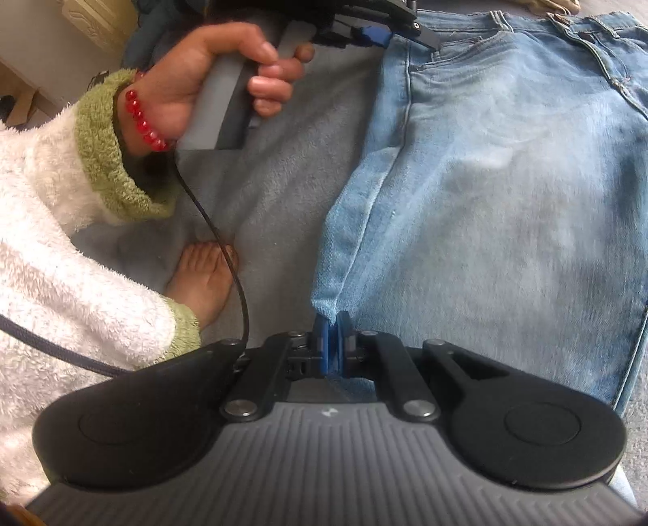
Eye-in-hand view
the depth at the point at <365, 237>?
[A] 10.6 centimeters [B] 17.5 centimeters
[B] 17.5 centimeters

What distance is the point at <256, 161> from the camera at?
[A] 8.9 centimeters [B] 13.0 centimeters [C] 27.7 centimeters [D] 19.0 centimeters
[C] 27.7 centimeters

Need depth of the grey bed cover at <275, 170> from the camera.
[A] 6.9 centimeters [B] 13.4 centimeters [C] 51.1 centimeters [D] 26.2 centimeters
[D] 26.2 centimeters

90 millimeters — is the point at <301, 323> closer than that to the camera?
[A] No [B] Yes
[A] No

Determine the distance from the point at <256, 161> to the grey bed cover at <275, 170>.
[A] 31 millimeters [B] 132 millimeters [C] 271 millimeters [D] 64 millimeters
[A] 31 millimeters

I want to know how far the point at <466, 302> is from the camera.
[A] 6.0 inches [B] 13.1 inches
[A] 6.0 inches

